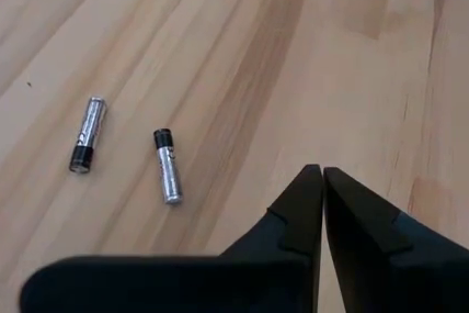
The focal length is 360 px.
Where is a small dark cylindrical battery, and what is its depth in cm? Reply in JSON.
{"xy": [81, 158], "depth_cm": 19.0}
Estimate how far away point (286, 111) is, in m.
0.242
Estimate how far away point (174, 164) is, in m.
0.203
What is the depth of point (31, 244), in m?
0.174
